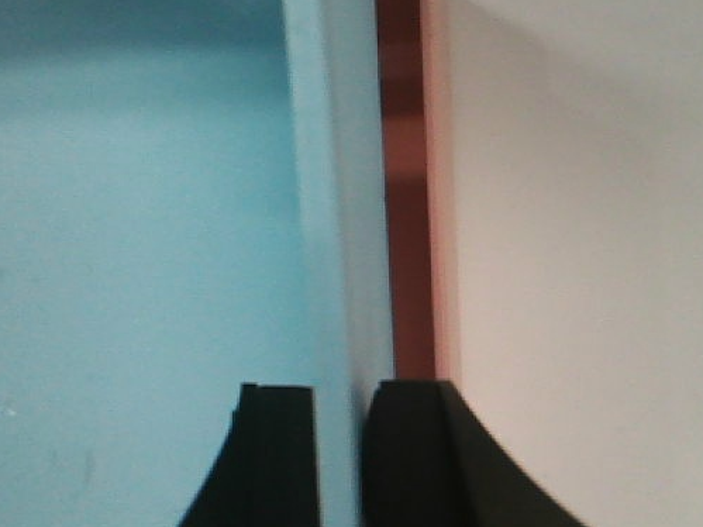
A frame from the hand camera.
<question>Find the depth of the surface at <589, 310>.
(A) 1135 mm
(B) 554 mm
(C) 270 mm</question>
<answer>C</answer>
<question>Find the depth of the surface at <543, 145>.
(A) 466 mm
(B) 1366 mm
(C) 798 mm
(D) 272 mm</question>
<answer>D</answer>
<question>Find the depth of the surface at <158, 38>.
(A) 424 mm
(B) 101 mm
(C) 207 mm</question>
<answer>C</answer>
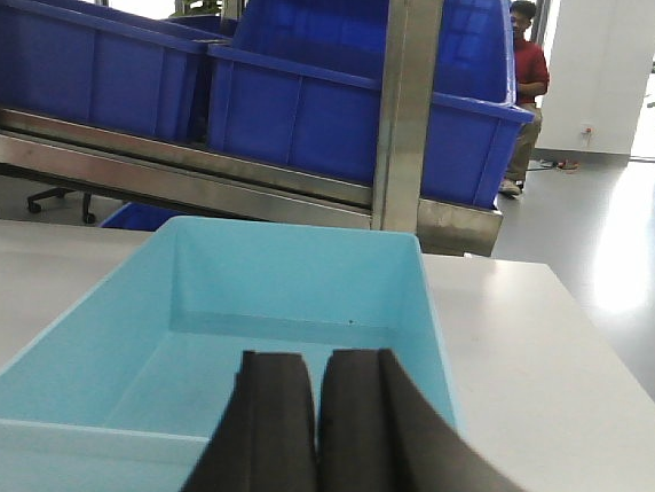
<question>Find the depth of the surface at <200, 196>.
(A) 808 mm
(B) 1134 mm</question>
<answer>A</answer>
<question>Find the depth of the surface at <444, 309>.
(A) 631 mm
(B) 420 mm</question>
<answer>A</answer>
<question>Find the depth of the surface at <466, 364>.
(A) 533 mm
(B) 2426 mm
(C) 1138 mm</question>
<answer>A</answer>
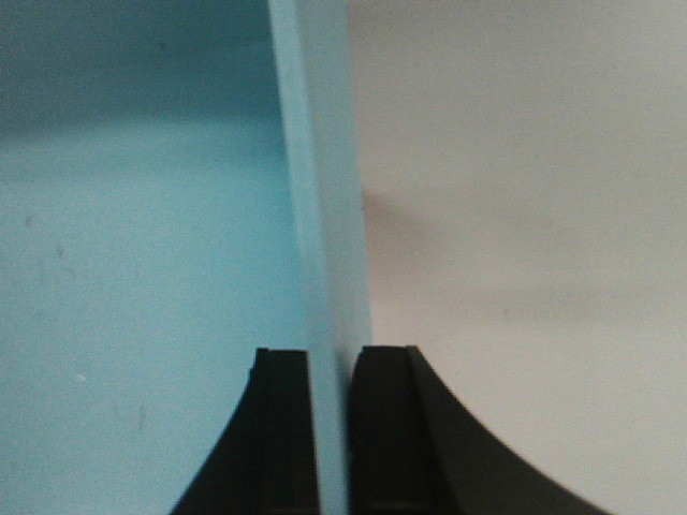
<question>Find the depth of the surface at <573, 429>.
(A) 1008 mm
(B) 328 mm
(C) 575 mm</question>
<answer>B</answer>
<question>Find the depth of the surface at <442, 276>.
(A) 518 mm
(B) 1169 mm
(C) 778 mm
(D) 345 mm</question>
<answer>D</answer>
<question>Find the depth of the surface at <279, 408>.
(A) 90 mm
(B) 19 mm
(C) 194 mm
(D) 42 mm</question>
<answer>A</answer>
